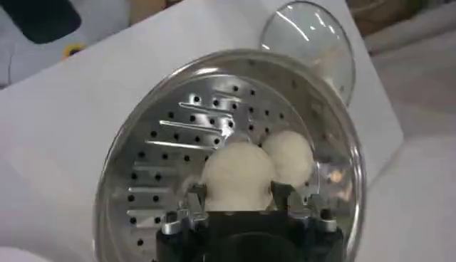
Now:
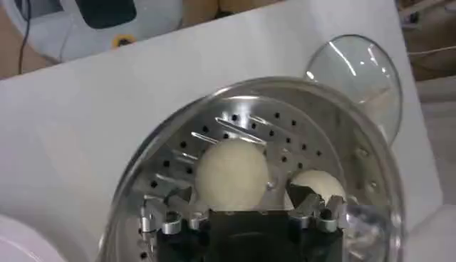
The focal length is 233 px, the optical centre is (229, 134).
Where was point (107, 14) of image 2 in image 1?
[50, 26]
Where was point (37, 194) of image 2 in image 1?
[22, 218]
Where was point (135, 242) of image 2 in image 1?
[129, 231]
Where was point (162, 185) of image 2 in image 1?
[143, 176]
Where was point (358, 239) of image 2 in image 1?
[330, 183]
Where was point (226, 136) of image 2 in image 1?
[192, 118]
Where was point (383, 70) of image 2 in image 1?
[333, 31]
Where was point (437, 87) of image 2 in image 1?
[385, 38]
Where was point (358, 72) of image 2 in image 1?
[310, 37]
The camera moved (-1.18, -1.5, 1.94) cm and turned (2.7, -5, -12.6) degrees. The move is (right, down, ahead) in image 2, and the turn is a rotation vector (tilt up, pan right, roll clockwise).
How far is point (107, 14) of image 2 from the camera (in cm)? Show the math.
In image 1: (50, 26)
Lens distortion: small
With the camera's turn undone = (50, 26) rotated by (-2.7, 5, 12.6) degrees = (108, 13)
Shift in x = 108 − 107 = 1 px, too small to triangulate
Depth by eye ≈ 75.7 cm
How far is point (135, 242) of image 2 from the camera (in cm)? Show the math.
In image 1: (129, 231)
Lens distortion: small
With the camera's turn undone = (129, 231) rotated by (-2.7, 5, 12.6) degrees = (131, 218)
Shift in y = 218 − 242 = -24 px
Pixels from centre = 218 − 134 = 84 px
Depth = (focal length × move down − pixels from centre × move ahead) / shift = (233 × (-1.5) − 84 × 1.94) / (-24) = (-349.5 − 162.96) / (-24) = -512.46 / (-24) = 21.4 cm
